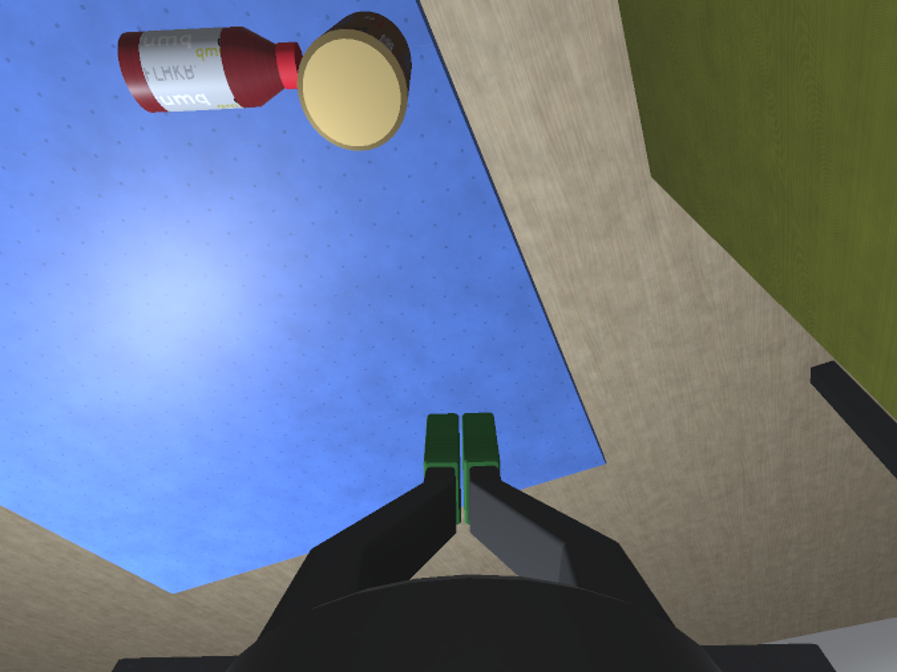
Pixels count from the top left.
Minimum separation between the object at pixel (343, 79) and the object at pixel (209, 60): 1.6 cm
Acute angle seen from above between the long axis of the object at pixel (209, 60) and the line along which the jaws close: 1°
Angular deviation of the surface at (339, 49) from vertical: 90°
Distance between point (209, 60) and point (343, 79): 12.5 cm
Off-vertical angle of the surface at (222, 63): 73°
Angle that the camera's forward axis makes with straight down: 37°
